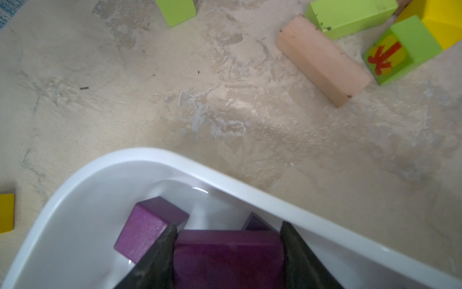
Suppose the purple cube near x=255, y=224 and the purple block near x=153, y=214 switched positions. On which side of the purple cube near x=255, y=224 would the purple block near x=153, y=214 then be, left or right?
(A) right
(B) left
A

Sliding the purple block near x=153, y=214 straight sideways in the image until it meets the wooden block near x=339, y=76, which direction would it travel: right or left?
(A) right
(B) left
A

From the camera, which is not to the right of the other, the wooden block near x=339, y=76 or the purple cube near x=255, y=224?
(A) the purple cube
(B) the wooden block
A

